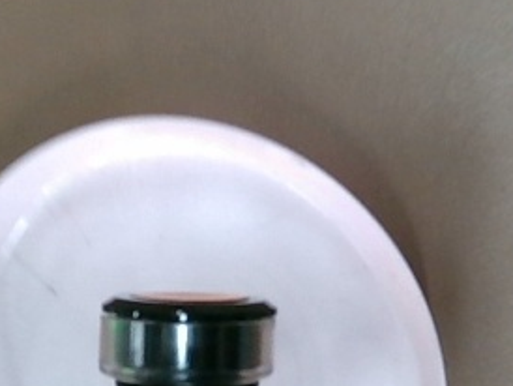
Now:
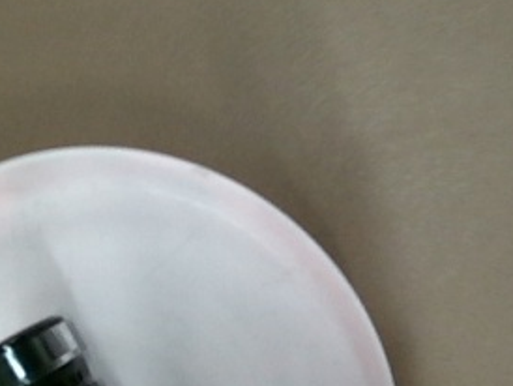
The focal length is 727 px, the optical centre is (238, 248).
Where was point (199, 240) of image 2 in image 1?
[288, 222]
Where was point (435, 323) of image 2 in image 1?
[501, 340]
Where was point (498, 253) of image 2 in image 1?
out of view
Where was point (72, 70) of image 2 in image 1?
[193, 37]
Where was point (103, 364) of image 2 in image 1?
hidden
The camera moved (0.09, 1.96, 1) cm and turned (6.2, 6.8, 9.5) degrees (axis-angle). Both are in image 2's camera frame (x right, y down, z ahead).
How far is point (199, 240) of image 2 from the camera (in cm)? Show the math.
Match in image 1: (288, 222)
Lens distortion: small
Corrected for the turn = (288, 222) rotated by (-6.2, -6.8, -9.5) degrees = (203, 300)
Disparity in y = 300 - 240 = 60 px
Pixels from centre = 300 - 248 = 52 px
Depth = (focal length * move down - pixels from centre * move ahead) / disparity = (727 * 1.96 - 52 * 1) / 60 = (1424.92 - 52) / 60 = 1372.92 / 60 = 22.9 cm
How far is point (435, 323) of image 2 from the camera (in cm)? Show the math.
Match in image 1: (501, 340)
Lens distortion: small
Corrected for the turn = (501, 340) rotated by (-6.2, -6.8, -9.5) degrees = (428, 379)
Disparity in y = 379 - 323 = 56 px
Pixels from centre = 379 - 248 = 131 px
Depth = (focal length * move down - pixels from centre * move ahead) / disparity = (727 * 1.96 - 131 * 1) / 56 = (1424.92 - 131) / 56 = 1293.92 / 56 = 23.1 cm
